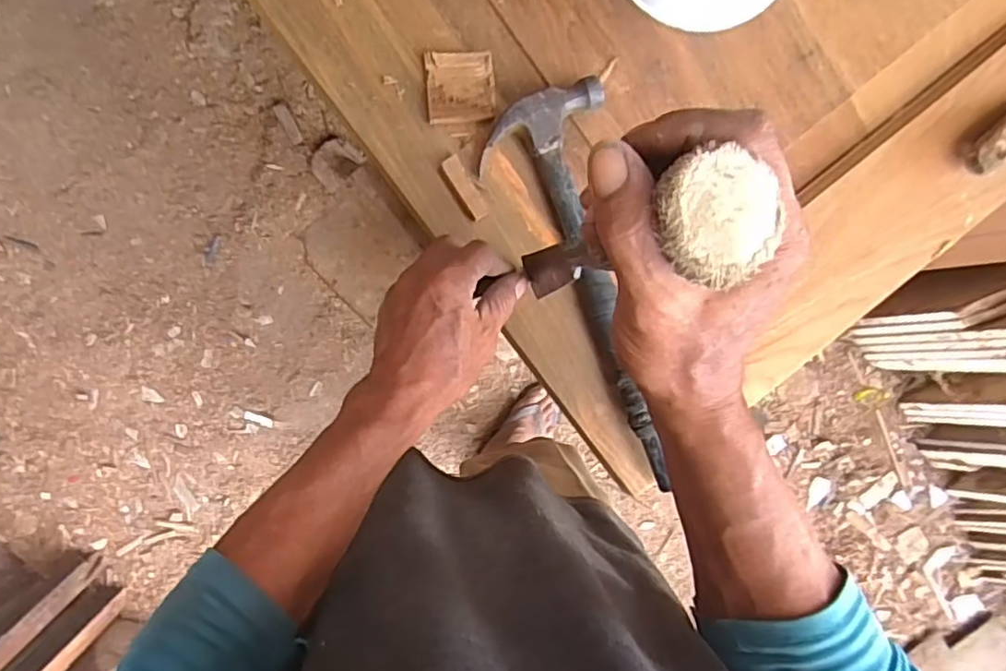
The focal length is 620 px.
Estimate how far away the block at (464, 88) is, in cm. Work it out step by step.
Opposite edges: (424, 88), (496, 88)
Actual size ~ 5.6 cm
Size in the image = 496 - 424 = 72 px
Distance = focal length * actual size / size in the image = 620 * 5.6 / 72 = 48.2 cm
